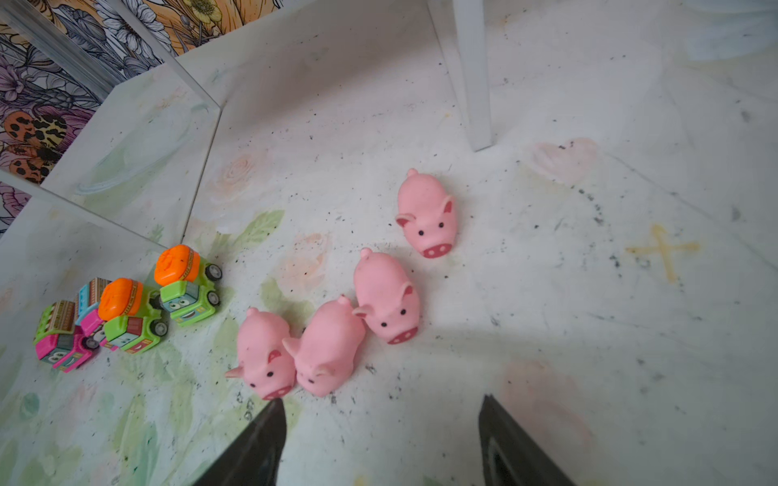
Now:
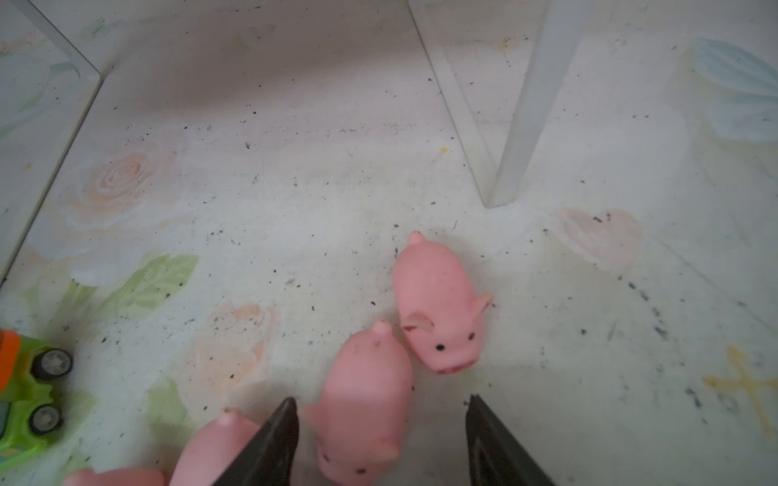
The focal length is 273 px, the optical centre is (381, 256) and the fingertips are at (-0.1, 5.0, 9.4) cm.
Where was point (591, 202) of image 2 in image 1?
[559, 135]
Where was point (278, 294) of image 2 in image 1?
[331, 226]
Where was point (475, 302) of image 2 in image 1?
[442, 200]
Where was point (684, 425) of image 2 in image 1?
[603, 278]
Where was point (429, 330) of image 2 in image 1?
[413, 222]
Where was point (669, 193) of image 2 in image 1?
[629, 117]
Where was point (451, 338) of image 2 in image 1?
[427, 226]
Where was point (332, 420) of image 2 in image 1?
[359, 288]
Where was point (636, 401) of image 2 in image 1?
[568, 267]
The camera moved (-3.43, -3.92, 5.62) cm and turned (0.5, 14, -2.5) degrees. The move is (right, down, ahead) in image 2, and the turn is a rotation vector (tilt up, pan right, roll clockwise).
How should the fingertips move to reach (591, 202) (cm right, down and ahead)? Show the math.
In image 1: (559, 135)
Lens distortion: small
Corrected for the turn = (559, 135) rotated by (-0.5, -14, 2.5) degrees = (479, 157)
Disparity in x = 479 - 591 = -112 px
Pixels from centre = 479 - 381 = 98 px
Depth = (focal length · move right - pixels from centre · move ahead) / disparity = (273 · (-3.43) - 98 · 5.62) / (-112) = (-936.39 - 550.76) / (-112) = -1487.15 / (-112) = 13.3 cm
Right of the camera = (x - centre x) · depth / focal length = (591 - 381) · 13.3 / 273 = 10.2 cm
Down from the camera = (y - centre y) · depth / focal length = (202 - 256) · 13.3 / 273 = -2.6 cm
Offset = (right, down, depth) - fingertips = (10.2, -2.6, 13.3) - (-0.1, 5.0, 9.4) = (10.3, -7.6, 3.9) cm
Is that point where the fingertips would close? no
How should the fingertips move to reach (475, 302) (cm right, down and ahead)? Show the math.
In image 1: (442, 200)
Lens distortion: small
Corrected for the turn = (442, 200) rotated by (-0.5, -14, 2.5) degrees = (377, 205)
Disparity in x = 377 - 475 = -98 px
Pixels from centre = 377 - 381 = -4 px
Depth = (focal length · move right - pixels from centre · move ahead) / disparity = (273 · (-3.43) - (-4) · 5.62) / (-98) = (-936.39 - (-22.48)) / (-98) = -913.91 / (-98) = 9.3 cm
Right of the camera = (x - centre x) · depth / focal length = (475 - 381) · 9.3 / 273 = 3.2 cm
Down from the camera = (y - centre y) · depth / focal length = (302 - 256) · 9.3 / 273 = 1.6 cm
Offset = (right, down, depth) - fingertips = (3.2, 1.6, 9.3) - (-0.1, 5.0, 9.4) = (3.3, -3.4, -0.1) cm
Is that point where the fingertips would close? no
